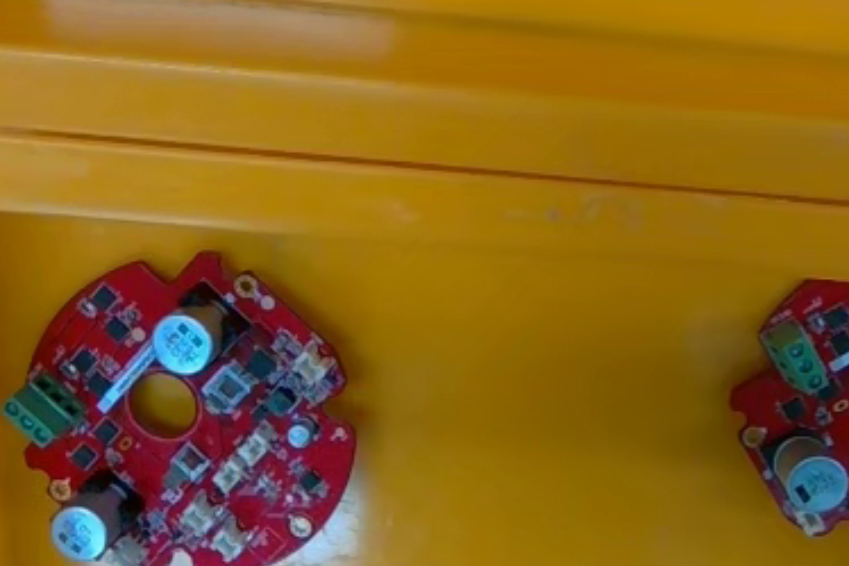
Operator: Check this for me: is the green terminal block at pixel [39, 408] narrower than 3 cm? True or false?
Robot: true
Operator: To be horizontally centred in the wrist-camera photo, does the green terminal block at pixel [39, 408] need to move right or left?
Robot: right
